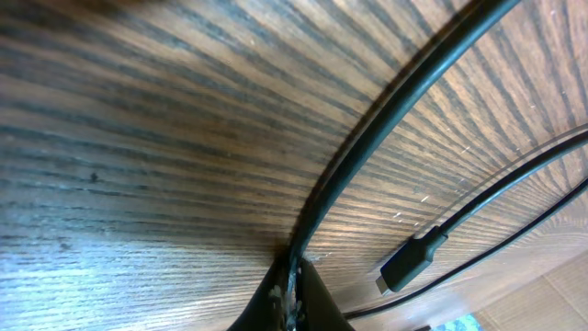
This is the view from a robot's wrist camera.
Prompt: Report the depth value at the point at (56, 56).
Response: 1.3in

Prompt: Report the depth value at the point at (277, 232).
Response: 3.2in

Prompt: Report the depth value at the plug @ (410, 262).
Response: 4.9in

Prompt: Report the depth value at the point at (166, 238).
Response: 2.6in

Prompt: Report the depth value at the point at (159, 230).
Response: 2.4in

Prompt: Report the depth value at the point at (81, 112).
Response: 1.5in

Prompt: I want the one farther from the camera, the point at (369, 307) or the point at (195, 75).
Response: the point at (369, 307)

